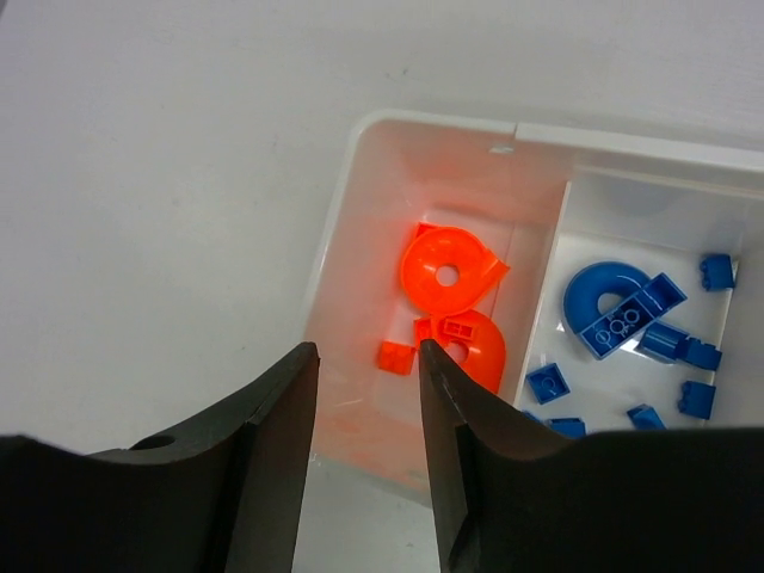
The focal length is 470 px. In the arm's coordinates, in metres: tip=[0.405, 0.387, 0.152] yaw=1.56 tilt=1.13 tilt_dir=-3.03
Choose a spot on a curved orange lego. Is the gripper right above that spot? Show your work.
Curved orange lego: pixel (438, 247)
Going straight down, the gripper lands at: (431, 373)
Gap right in the picture ≈ 0.010 m
Gap up in the picture ≈ 0.063 m
Picture right, in the arm's axes = (cos(yaw), sin(yaw)) = (cos(1.56), sin(1.56)) = (0.011, 1.000)
Picture up, in the arm's axes = (-sin(yaw), cos(yaw)) = (-1.000, 0.011)
Move = gap right * picture right + gap up * picture up = 0.010 * (0.011, 1.000) + 0.063 * (-1.000, 0.011) = (-0.063, 0.011) m
Goal = tip + move = (0.405, 0.387) + (-0.063, 0.011) = (0.342, 0.398) m
Length of the move = sqrt((-0.063)^2 + 0.011^2) = 0.064 m
Lined up (within 0.02 m)? 0.064 >= 0.02, so no
